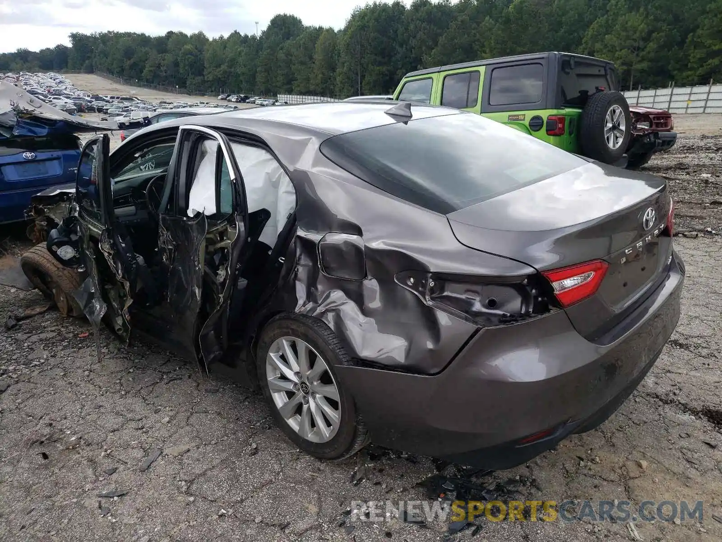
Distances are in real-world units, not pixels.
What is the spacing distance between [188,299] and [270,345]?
614mm

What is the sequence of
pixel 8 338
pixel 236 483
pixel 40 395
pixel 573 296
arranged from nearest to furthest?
pixel 573 296 < pixel 236 483 < pixel 40 395 < pixel 8 338

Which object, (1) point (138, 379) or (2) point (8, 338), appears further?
(2) point (8, 338)

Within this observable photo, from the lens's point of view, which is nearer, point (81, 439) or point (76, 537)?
point (76, 537)

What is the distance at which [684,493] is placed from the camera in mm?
2164

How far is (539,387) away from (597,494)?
784 millimetres

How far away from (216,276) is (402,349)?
1.07 m

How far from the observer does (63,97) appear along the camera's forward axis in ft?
238

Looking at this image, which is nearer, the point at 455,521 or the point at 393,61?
the point at 455,521

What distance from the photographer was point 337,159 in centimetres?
228

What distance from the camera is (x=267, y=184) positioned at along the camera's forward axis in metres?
2.69

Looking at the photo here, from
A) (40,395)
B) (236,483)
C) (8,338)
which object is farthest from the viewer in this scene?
(8,338)

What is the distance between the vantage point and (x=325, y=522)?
6.96 ft

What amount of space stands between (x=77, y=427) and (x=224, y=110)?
2.20 m

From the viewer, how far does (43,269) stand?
4020mm

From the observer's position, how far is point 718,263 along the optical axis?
4777mm

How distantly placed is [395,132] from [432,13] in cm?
7296

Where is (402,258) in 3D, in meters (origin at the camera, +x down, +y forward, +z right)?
(-0.05, 1.93, 0.15)

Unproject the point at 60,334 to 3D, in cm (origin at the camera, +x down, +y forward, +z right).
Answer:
(47, 391, -226)

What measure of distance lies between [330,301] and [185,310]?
1.04 metres

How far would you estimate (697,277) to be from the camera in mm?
4465

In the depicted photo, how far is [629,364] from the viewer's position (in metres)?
2.05

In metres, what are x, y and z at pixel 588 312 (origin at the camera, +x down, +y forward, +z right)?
(0.15, 1.90, 0.83)
